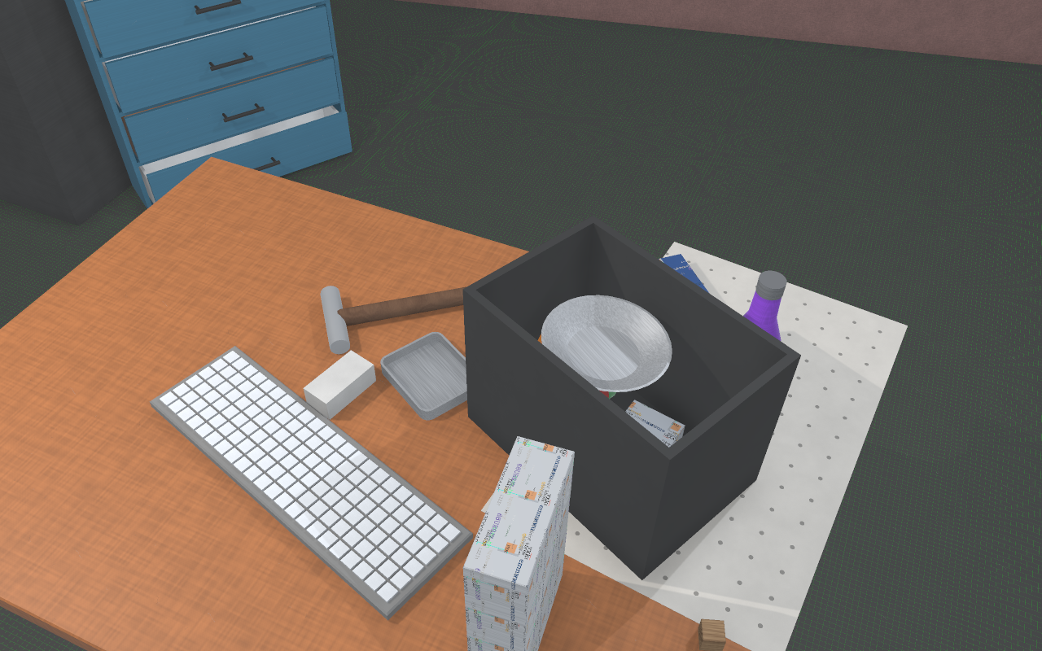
Question: Work out how far the tray is from the camera's viewpoint. Tell me briefly.
Answer: 45.3 inches or so.

Question: Work out how far the block at 711,635 is from the camera's viewpoint. Tell me briefly.
Answer: 34.7 inches or so.

Question: Work out how far the plate at 608,342 is from the camera's viewpoint. Tell me briefly.
Answer: 39.1 inches or so.

Question: Work out how far the keyboard is from the camera's viewpoint. Tell me briefly.
Answer: 39.9 inches or so.

Question: Estimate the true distance between the plate at 608,342 and the tray at 428,374. Tell me briefly.
Answer: About 10.8 inches apart.

